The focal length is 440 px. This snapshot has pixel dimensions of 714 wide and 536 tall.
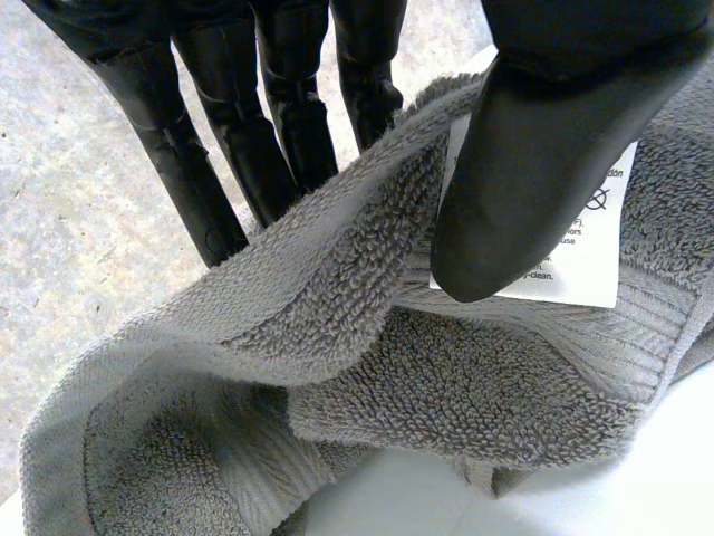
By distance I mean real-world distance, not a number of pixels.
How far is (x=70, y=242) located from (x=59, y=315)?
0.092m

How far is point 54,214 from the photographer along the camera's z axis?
540 mm

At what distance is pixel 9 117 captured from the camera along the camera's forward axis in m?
0.515

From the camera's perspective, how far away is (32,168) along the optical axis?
20.78 inches

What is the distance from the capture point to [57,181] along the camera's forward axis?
21.30 inches

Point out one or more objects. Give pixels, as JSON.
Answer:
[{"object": "white care label", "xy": [580, 262]}]

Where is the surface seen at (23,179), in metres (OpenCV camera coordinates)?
(-0.403, -0.112, 0.524)

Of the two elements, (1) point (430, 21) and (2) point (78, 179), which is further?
(1) point (430, 21)

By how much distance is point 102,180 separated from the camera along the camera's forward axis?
1.858 feet

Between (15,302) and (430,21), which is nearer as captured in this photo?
(15,302)

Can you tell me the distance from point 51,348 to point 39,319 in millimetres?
39

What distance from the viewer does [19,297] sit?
1.719ft

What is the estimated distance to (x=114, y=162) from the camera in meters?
0.574

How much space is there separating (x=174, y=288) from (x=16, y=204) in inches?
8.17

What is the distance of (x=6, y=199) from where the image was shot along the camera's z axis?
515 millimetres

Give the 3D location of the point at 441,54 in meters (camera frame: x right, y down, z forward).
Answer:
(0.166, -0.434, 0.868)

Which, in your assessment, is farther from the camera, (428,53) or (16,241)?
(428,53)
